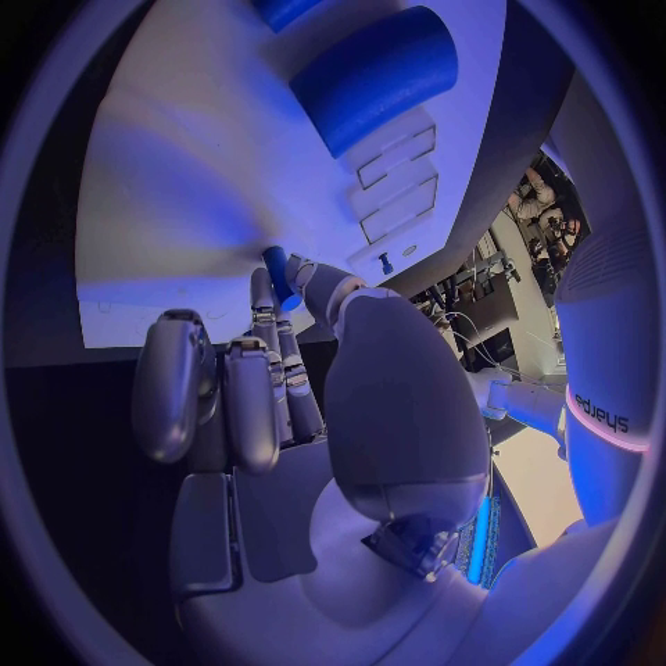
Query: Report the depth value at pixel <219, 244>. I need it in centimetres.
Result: That's 11.2 cm.
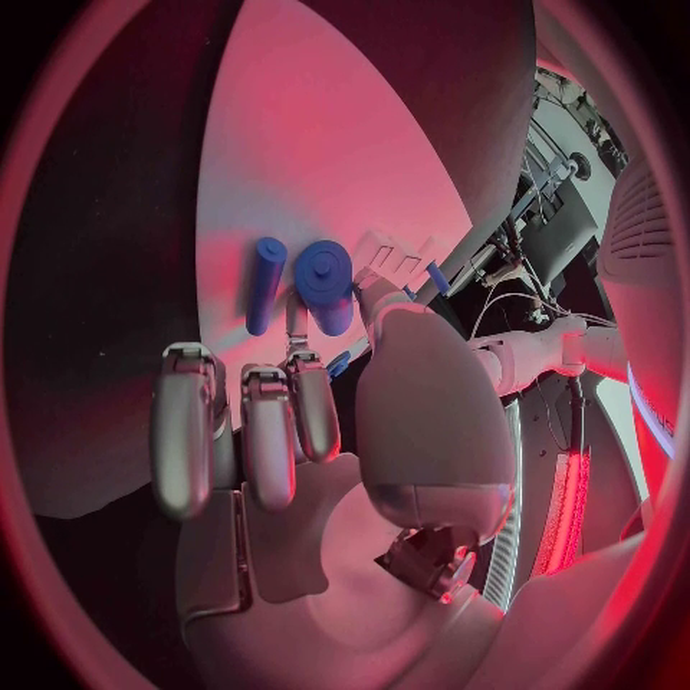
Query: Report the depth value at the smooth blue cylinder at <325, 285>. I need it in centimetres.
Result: That's 11.1 cm.
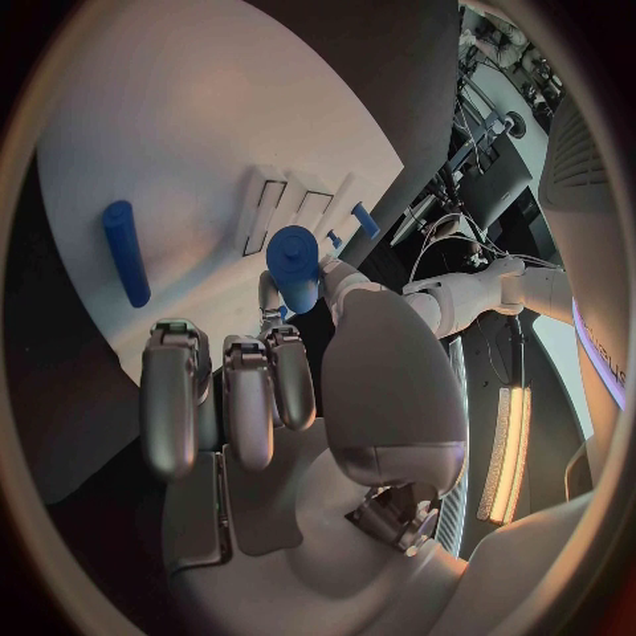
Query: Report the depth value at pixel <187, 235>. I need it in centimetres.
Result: That's 8.8 cm.
